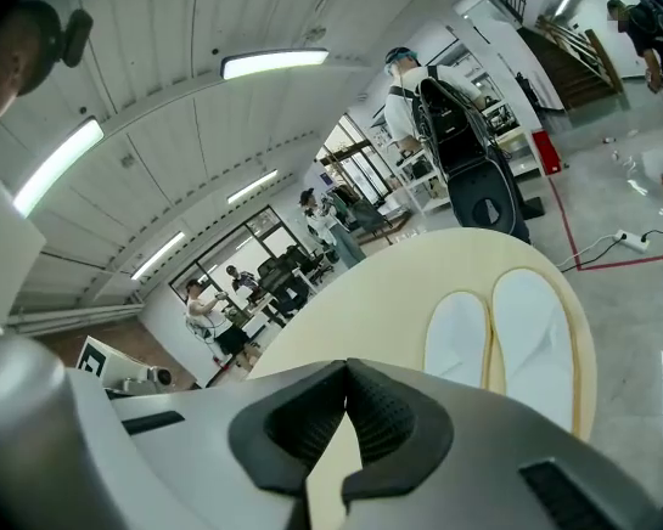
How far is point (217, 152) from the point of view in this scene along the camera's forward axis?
2324 mm

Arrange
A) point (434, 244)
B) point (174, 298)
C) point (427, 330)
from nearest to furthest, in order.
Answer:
1. point (427, 330)
2. point (434, 244)
3. point (174, 298)

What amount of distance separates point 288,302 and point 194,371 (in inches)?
145.36

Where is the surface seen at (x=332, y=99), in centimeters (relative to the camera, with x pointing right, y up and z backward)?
(-3.1, 331.4, -295.1)

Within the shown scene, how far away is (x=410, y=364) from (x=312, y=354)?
32.7 centimetres

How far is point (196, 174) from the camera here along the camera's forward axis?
2375mm

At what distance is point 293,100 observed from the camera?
2.38m

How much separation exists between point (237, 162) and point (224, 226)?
2073 mm

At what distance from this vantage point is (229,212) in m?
4.56

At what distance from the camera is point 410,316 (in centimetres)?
37.2

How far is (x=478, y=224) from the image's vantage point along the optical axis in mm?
857

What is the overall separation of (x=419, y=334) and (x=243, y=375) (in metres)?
3.74

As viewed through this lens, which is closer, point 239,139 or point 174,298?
point 239,139

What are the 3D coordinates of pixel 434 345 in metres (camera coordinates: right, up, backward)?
(0.173, -0.137, -0.267)

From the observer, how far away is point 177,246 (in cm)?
368.5

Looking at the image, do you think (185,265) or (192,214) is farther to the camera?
(185,265)

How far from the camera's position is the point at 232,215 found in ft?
15.13

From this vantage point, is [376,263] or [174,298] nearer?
[376,263]

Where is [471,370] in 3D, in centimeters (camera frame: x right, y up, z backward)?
(18.8, -14.4, -18.9)

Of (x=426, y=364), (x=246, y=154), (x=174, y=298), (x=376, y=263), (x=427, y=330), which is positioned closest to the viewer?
(x=426, y=364)

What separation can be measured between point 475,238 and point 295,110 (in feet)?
11.86

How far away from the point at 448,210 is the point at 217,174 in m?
3.97

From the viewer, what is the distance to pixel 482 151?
651 millimetres
